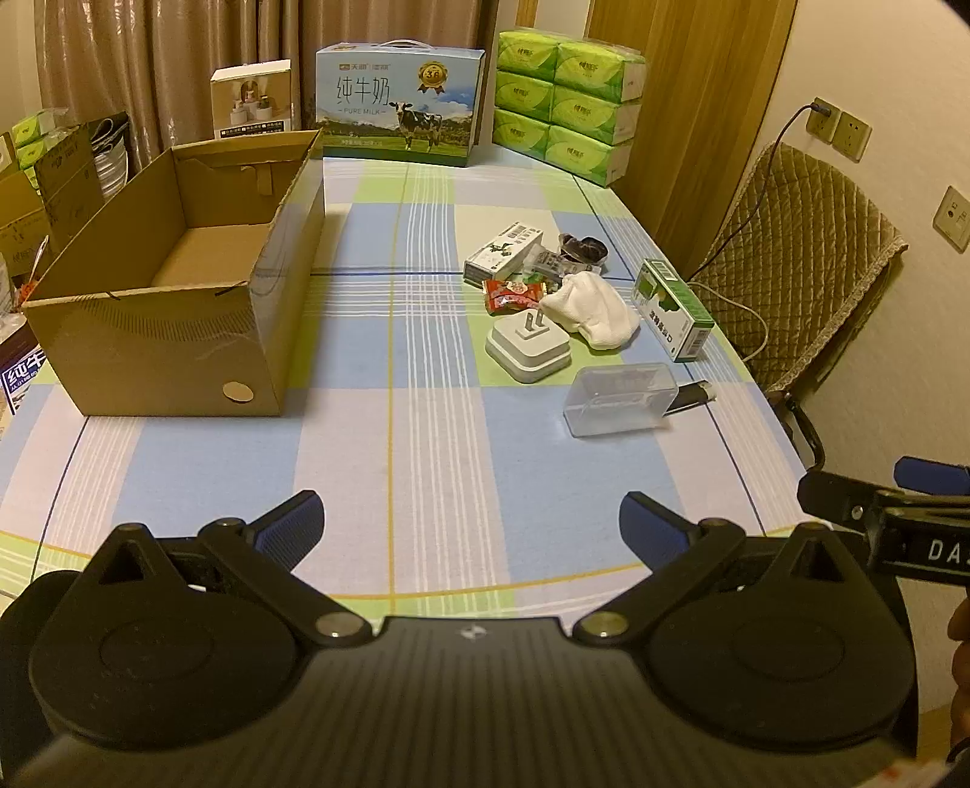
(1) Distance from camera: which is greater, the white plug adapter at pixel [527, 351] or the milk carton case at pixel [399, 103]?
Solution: The milk carton case is the more distant one.
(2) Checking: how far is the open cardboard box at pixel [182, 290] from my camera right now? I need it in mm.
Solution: Its depth is about 238 mm.
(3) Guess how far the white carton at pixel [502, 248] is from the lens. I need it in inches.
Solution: The white carton at pixel [502, 248] sits about 19.8 in away.
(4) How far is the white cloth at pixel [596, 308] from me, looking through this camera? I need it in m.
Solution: Roughly 0.430 m.
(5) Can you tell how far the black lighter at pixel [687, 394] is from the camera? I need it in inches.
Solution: It's 15.8 in away.
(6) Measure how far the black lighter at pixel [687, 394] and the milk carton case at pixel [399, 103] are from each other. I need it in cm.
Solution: Just about 62.3 cm.
